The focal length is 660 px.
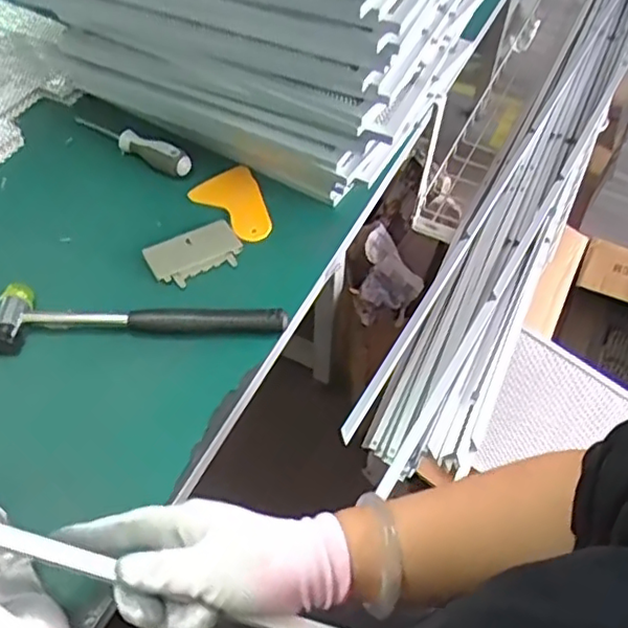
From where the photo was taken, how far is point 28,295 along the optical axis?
56.5 cm

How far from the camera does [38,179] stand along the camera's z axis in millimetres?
674

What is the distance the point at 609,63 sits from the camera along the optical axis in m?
1.182

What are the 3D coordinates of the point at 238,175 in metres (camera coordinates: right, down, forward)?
(-0.079, -0.144, 0.680)

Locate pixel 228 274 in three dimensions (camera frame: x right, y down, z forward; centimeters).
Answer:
(-8.0, -3.7, 61.4)

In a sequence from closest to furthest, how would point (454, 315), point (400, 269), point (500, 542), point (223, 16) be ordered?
point (500, 542) → point (223, 16) → point (454, 315) → point (400, 269)

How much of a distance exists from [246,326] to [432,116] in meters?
0.385

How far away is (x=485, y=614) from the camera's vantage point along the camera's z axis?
0.944ft

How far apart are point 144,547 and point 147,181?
1.293ft

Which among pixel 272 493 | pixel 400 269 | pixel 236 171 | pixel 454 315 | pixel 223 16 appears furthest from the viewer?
pixel 272 493

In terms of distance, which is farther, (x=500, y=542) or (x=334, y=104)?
(x=334, y=104)

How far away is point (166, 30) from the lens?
559 mm

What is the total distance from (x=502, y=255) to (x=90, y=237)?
1.807 ft

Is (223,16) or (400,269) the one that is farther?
(400,269)

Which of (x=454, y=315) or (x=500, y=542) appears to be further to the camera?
(x=454, y=315)

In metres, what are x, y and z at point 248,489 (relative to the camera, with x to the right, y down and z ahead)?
(-0.136, 0.365, 1.366)

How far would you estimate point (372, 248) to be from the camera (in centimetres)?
124.5

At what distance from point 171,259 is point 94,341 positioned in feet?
0.342

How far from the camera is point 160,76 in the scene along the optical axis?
61.1cm

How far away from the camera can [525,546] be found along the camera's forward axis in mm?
419

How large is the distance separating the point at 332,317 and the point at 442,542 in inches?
32.29

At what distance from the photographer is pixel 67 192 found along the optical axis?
658 mm

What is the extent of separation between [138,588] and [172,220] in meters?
0.362
